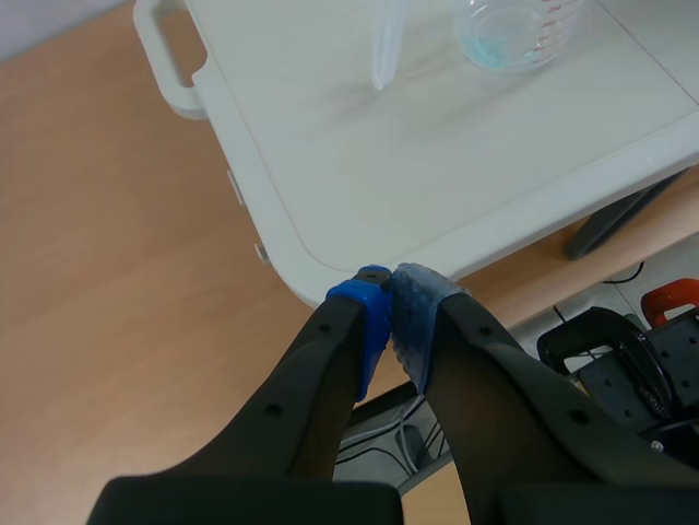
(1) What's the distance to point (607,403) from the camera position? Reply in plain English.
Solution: 39.6 cm, roughly.
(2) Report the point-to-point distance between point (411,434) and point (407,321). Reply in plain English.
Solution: That's roughly 103.1 cm.
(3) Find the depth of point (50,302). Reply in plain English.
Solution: I'd say 54.1 cm.
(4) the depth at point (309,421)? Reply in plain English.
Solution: Roughly 6.7 cm from the viewpoint.
